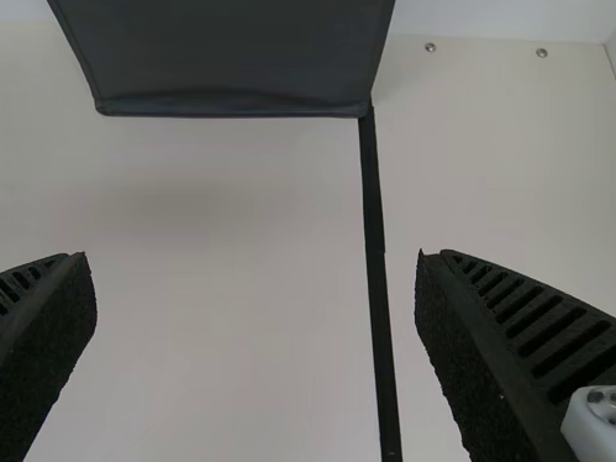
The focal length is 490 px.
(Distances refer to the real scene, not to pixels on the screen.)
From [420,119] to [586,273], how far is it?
0.234 m

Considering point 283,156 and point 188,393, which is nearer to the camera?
point 188,393

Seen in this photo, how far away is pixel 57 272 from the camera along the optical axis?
9.9 cm

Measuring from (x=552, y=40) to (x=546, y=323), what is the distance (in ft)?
2.136

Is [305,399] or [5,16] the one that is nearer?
[305,399]

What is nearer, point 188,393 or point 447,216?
point 188,393

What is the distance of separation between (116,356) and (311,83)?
32.0 cm

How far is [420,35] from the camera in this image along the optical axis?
60.7cm

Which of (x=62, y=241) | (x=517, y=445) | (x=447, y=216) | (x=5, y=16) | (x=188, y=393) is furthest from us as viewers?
(x=5, y=16)

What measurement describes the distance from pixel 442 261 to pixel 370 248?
36.9cm

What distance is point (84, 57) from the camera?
455mm

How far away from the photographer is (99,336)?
41.7cm

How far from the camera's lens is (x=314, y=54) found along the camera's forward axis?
45.7cm

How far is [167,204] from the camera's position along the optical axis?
1.570 feet

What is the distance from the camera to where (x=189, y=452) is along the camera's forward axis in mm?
385

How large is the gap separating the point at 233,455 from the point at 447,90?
44.9 cm

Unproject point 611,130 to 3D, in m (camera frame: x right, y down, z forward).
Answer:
(0.349, -0.116, 0.567)

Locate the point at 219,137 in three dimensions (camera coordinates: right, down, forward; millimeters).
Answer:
(-95, -100, 518)

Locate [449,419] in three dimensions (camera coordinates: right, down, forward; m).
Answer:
(0.120, 0.160, 0.413)

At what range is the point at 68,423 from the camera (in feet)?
1.266

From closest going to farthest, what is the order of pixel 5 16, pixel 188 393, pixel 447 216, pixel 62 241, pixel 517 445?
pixel 517 445 < pixel 188 393 < pixel 62 241 < pixel 447 216 < pixel 5 16

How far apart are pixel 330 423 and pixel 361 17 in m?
0.346

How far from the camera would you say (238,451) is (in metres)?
0.388
